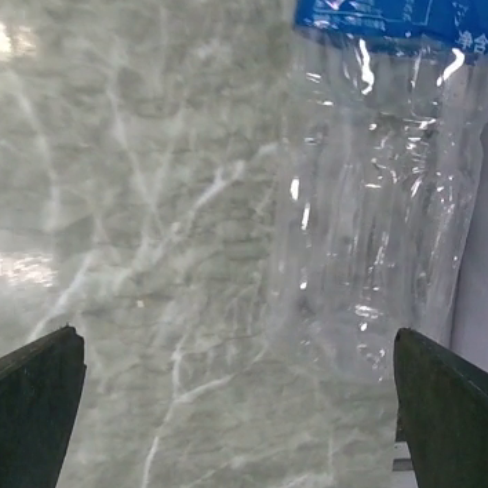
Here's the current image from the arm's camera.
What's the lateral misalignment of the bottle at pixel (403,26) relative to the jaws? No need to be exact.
5 cm to the right.
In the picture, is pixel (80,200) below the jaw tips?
No.
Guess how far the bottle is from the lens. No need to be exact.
17 cm.
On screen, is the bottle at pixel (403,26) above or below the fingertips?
Above.
